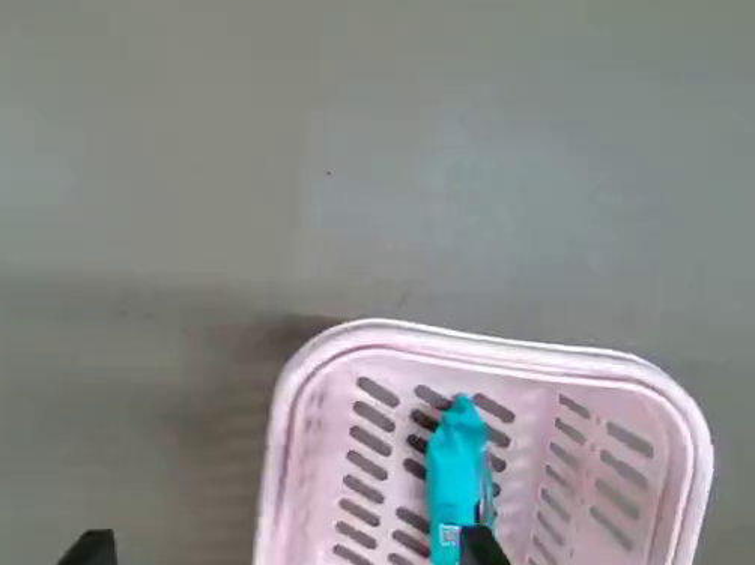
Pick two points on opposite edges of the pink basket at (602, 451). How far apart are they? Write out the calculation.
Physical size ~ 19.8 cm
Opposite edges: (261, 495), (694, 550)
Size in the image = sqrt((694 - 261)**2 + (550 - 495)**2) = 436 px
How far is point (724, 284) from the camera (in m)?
0.396
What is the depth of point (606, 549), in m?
0.309
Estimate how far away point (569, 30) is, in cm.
37.9
